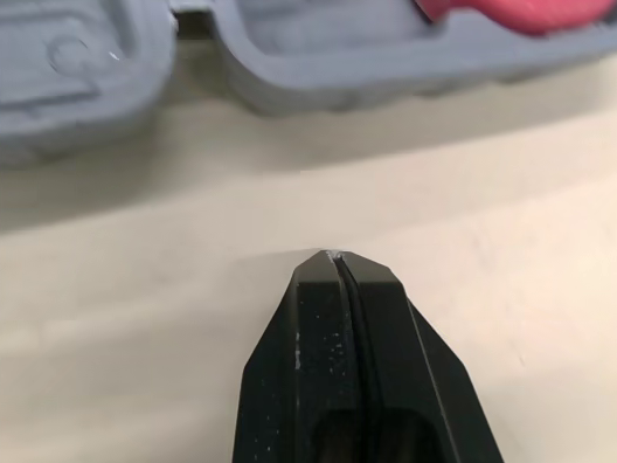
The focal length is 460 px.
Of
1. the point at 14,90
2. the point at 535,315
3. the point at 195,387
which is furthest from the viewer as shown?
the point at 535,315

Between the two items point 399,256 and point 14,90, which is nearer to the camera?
point 14,90

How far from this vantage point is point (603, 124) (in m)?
0.136

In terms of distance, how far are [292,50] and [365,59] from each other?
0.020m

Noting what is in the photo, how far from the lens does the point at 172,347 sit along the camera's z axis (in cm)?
9.6

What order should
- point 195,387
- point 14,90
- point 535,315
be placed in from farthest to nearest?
point 535,315
point 195,387
point 14,90

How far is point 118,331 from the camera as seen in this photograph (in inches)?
3.69

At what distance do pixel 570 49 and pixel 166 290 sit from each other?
0.108 metres

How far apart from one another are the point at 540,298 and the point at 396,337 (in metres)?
0.074

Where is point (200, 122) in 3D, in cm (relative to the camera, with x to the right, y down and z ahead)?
(-2.5, -2.5, 10.3)

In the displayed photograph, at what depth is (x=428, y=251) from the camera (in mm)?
115

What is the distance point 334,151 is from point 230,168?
0.085ft

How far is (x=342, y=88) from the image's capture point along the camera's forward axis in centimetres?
9.1

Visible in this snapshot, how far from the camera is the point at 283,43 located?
104 mm

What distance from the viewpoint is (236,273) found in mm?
101

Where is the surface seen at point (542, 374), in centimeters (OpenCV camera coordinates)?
(6.0, 3.7, 11.8)

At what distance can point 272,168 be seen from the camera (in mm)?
107

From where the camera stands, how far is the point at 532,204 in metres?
0.126

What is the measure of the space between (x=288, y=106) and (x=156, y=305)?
0.051 metres

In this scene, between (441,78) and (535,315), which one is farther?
(535,315)

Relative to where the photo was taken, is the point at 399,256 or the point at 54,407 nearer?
the point at 54,407

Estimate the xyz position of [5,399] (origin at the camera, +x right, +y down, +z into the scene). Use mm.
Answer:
(-59, 33, 87)

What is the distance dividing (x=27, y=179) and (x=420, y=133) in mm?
92
